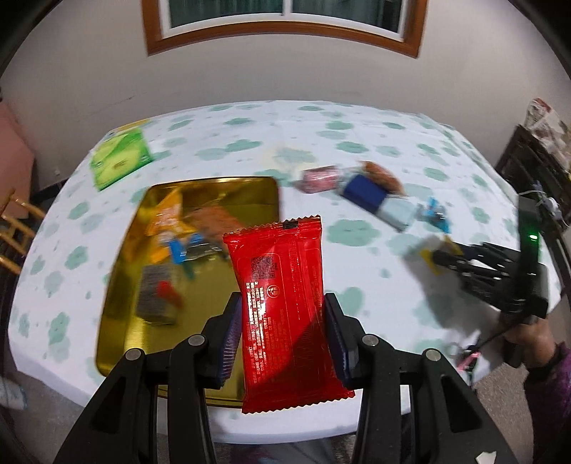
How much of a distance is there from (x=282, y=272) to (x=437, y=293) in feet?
0.74

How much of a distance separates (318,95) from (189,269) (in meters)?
1.25

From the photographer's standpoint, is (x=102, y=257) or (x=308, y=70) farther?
(x=308, y=70)

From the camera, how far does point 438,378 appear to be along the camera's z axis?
51mm

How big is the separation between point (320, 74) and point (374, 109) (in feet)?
2.17

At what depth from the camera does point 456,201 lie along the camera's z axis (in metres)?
0.33

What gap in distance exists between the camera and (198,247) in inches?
9.15

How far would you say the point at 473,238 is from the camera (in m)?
0.27

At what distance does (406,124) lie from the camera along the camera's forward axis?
0.52m

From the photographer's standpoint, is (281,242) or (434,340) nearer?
(281,242)

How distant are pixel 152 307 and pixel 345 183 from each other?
0.29 meters

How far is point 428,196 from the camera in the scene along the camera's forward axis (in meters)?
0.33

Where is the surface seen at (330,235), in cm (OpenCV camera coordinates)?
(5.8, -0.9, 27.0)

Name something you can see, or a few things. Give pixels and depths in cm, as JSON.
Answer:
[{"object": "red packet", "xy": [282, 303], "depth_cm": 11.4}, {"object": "toffee tin", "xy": [118, 286], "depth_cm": 18.0}]

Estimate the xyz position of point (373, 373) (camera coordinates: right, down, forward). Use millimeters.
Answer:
(30, 44, 60)

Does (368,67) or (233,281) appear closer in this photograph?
(233,281)

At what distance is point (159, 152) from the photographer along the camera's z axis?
0.39 m

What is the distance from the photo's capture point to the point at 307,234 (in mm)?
130
